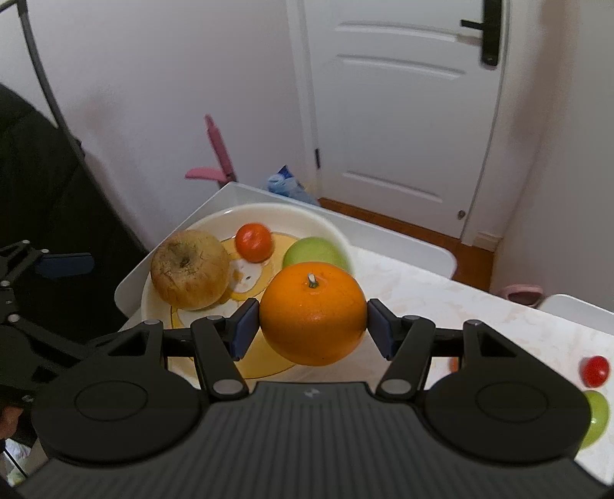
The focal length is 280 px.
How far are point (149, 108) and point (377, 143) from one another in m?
0.893

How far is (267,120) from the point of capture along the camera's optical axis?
1.056 m

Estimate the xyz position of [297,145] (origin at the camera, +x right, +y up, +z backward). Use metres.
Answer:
(-0.063, 0.429, -1.292)

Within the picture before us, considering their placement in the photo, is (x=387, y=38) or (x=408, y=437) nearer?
(x=408, y=437)

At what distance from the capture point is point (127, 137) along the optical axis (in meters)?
0.584

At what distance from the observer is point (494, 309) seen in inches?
8.86

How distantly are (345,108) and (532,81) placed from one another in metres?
0.765

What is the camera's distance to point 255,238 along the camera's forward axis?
0.271 metres

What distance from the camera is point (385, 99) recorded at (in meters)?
0.993

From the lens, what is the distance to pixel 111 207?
430 mm

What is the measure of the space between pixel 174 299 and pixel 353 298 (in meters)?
0.158

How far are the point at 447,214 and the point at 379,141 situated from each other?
1.495 feet

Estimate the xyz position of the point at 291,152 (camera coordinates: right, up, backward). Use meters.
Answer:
(-0.086, 0.387, -1.278)

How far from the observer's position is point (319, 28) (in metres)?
0.902

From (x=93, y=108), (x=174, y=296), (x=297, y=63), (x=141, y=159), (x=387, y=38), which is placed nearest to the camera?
(x=174, y=296)

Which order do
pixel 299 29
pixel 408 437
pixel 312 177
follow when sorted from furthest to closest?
pixel 312 177 > pixel 299 29 > pixel 408 437

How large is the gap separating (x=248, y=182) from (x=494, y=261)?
3.720ft

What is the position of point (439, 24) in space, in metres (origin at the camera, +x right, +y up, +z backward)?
(0.429, 0.706, -0.681)

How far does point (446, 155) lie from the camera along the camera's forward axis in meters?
1.015

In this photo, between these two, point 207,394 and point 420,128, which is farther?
point 420,128

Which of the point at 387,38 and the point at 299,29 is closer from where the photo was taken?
the point at 387,38

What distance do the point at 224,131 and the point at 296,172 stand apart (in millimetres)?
533

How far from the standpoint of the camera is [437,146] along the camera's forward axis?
101.0cm
